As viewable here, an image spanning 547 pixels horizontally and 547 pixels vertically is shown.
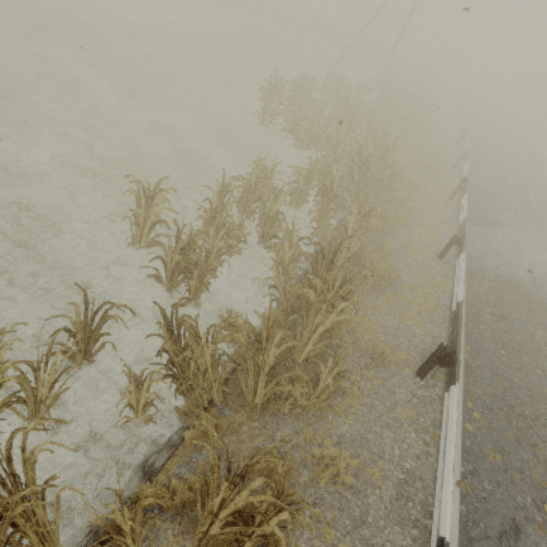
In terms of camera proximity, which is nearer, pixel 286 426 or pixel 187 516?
pixel 187 516

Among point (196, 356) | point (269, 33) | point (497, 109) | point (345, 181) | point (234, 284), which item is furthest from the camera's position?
point (497, 109)

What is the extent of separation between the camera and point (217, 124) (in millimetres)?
14860

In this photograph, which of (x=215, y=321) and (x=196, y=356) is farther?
(x=215, y=321)

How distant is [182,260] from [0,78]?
1000 centimetres

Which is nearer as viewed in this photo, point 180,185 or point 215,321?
point 215,321

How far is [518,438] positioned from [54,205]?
33.2 ft

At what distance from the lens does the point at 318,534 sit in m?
5.27

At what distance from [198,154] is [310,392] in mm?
8945

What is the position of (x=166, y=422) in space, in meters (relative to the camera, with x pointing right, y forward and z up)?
(-1.51, 6.07, -2.08)

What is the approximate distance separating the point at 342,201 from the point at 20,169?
814 cm

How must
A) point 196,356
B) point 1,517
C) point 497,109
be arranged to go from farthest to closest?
point 497,109 → point 196,356 → point 1,517

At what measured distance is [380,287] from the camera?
932cm

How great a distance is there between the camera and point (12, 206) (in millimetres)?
8321

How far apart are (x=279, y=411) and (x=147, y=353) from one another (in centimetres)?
240

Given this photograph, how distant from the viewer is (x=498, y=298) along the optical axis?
10743 mm

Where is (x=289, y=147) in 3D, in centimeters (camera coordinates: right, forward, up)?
(67, 1557, 507)

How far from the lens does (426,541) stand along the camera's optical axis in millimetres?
5606

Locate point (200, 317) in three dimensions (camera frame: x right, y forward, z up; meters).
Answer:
(-1.38, 7.88, -0.79)

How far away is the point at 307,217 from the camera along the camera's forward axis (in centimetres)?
1200

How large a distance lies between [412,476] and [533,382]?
4.19 metres

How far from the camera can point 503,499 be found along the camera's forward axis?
247 inches

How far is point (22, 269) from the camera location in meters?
7.31
